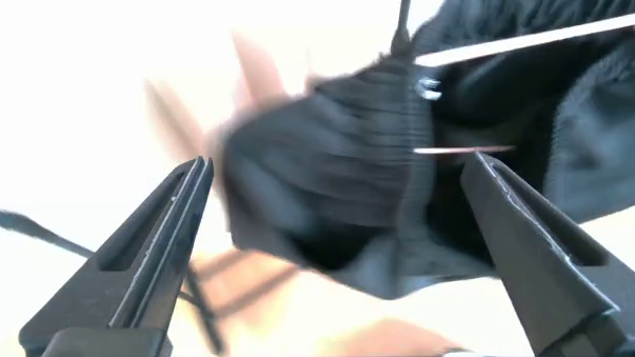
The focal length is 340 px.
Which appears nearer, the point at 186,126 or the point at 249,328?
the point at 186,126

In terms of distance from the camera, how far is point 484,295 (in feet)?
3.929

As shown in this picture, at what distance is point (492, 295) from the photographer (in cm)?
119.5

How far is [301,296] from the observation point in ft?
4.119

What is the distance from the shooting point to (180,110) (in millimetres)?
854

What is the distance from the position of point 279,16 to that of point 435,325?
1069mm

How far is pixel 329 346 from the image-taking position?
1161 millimetres

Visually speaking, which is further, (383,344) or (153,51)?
(383,344)

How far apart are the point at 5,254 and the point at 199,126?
622 mm

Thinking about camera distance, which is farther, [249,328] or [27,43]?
[249,328]

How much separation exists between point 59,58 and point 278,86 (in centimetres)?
50.8

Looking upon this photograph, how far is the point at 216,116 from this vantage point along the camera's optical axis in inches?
36.42

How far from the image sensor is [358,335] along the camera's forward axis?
46.13 inches

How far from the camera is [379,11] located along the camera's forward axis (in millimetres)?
931

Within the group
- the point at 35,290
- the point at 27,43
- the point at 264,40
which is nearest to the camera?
the point at 27,43

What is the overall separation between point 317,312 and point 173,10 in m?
1.023

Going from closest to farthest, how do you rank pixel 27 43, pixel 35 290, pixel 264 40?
pixel 27 43 < pixel 264 40 < pixel 35 290

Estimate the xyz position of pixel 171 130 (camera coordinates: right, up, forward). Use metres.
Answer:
(-0.381, 0.126, 0.889)

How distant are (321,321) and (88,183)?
0.847 meters

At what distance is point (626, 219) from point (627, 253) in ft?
0.428

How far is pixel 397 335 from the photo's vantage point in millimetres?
1161

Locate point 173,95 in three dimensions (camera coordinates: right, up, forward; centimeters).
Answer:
(-33.9, 19.5, 80.2)

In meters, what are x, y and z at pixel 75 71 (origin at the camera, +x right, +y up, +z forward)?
(-0.453, 0.201, 0.633)
